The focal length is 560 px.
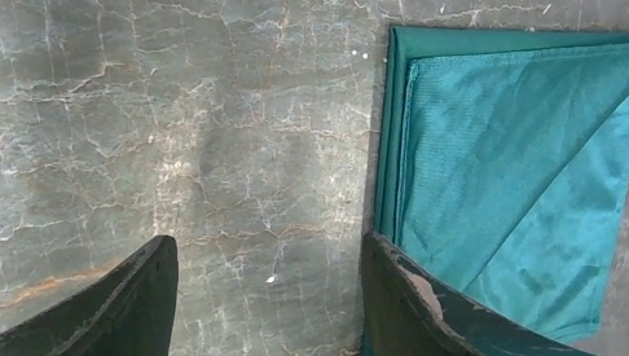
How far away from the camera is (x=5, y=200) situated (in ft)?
0.76

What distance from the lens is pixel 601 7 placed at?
15.06 inches

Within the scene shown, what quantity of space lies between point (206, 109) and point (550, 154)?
24.4cm

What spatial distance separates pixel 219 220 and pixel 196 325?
6.0cm

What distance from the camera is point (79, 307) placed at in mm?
93

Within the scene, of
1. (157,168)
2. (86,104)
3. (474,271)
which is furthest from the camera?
(474,271)

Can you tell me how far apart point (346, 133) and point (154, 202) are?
11.0cm

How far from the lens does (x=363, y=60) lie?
0.30 m

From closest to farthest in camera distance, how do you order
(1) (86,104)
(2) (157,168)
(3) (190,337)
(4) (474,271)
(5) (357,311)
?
(1) (86,104), (2) (157,168), (3) (190,337), (5) (357,311), (4) (474,271)

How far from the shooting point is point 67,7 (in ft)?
0.73

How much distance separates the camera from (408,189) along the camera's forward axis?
335 millimetres

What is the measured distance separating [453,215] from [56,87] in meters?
0.25

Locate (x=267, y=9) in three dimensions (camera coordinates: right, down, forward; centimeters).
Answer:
(-2.3, -8.1, 26.7)

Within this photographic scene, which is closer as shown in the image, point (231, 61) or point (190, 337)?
point (231, 61)

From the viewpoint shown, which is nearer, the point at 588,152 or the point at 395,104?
the point at 395,104

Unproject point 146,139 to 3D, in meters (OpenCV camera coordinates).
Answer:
(-0.078, -0.018, 0.255)

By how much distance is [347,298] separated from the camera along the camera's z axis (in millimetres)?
344

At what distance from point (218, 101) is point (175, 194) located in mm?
50

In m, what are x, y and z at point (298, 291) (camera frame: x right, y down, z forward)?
(-0.010, 0.066, 0.324)

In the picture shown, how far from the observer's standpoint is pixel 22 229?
0.24 meters

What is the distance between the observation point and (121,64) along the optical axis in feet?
0.79

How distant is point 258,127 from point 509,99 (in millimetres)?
170
